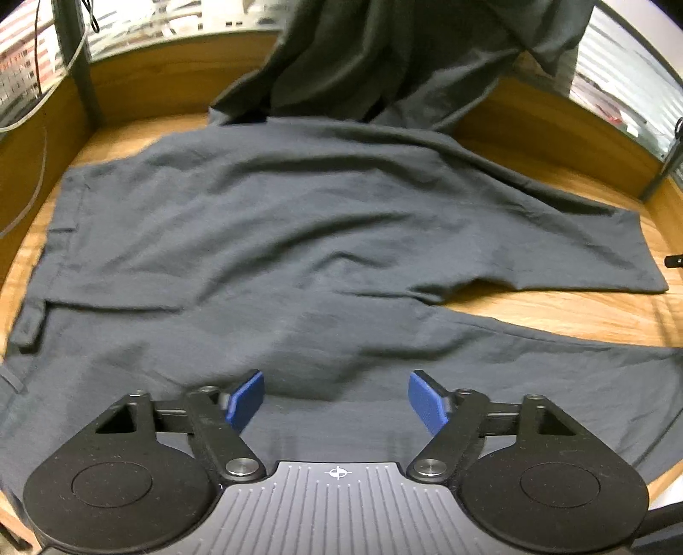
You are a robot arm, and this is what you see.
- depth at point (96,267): 0.24 m
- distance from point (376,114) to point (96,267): 0.35 m
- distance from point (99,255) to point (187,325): 0.14 m
